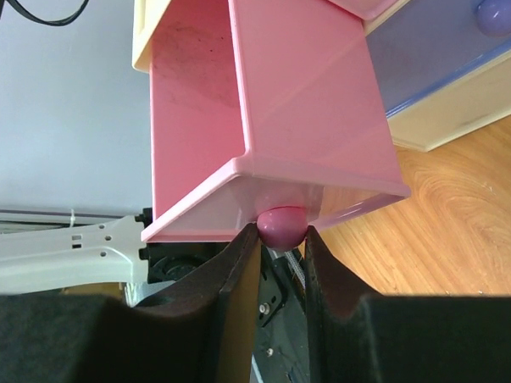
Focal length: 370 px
[request] sideways move needed to align with the purple knob @ (500, 11)? I need it in centimeters. Round it. Tell me briefly.
[reply] About 9 centimetres right, I think.
[request] Is the gripper going to be short of the purple knob @ (500, 11) even after moving 20 centimetres in the direction it points? Write 1 for yes and 0 for no.
[reply] 0
[request] Need depth of the small pink drawer knob @ (282, 225) from the camera. I need it in centimeters. Round it. Tell me briefly.
[reply] Looks like 13 centimetres.
